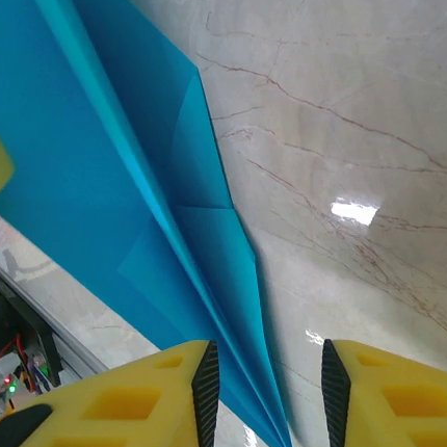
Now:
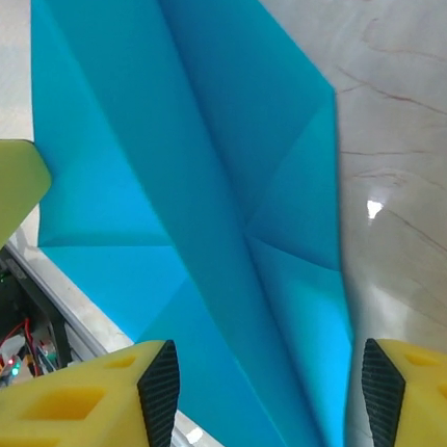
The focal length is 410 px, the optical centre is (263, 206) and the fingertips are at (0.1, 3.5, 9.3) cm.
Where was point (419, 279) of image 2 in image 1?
[276, 210]
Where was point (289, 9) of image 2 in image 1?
[159, 14]
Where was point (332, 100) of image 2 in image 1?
[199, 79]
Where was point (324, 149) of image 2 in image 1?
[202, 118]
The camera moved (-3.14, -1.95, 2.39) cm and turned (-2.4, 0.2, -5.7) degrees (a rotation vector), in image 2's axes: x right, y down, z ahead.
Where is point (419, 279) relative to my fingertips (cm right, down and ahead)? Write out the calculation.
Match in image 1: (276, 210)
Lens distortion: small
With the camera's turn undone = (276, 210) rotated by (2.4, -0.2, 5.7) degrees = (275, 194)
Disparity in x = 275 - 419 = -144 px
Pixels from centre = 275 - 263 = 12 px
Depth = (focal length * move right - pixels from centre * move ahead) / disparity = (410 * (-3.14) - 12 * 2.39) / (-144) = (-1287.4 - 28.68) / (-144) = -1316.08 / (-144) = 9.1 cm
Right of the camera = (x - centre x) * depth / focal length = (419 - 263) * 9.1 / 410 = 3.5 cm
Down from the camera = (y - centre y) * depth / focal length = (279 - 206) * 9.1 / 410 = 1.6 cm
Offset = (right, down, depth) - fingertips = (3.5, 1.6, 9.1) - (0.1, 3.5, 9.3) = (3.4, -1.9, -0.2) cm
Between the fingers? maybe
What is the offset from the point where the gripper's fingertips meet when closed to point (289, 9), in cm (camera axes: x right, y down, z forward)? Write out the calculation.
Match in image 1: (159, 14)
Lens distortion: small
With the camera's turn undone = (159, 14) rotated by (2.4, -0.2, 5.7) degrees = (176, -17)
Disparity in x = 176 - 289 = -113 px
Pixels from centre = 176 - 263 = -87 px
Depth = (focal length * move right - pixels from centre * move ahead) / disparity = (410 * (-3.14) - (-87) * 2.39) / (-113) = (-1287.4 - (-207.93)) / (-113) = -1079.47 / (-113) = 9.6 cm
Right of the camera = (x - centre x) * depth / focal length = (289 - 263) * 9.6 / 410 = 0.6 cm
Down from the camera = (y - centre y) * depth / focal length = (9 - 206) * 9.6 / 410 = -4.6 cm
Offset = (right, down, depth) - fingertips = (0.6, -4.6, 9.6) - (0.1, 3.5, 9.3) = (0.5, -8.1, 0.3) cm
Between the fingers? no
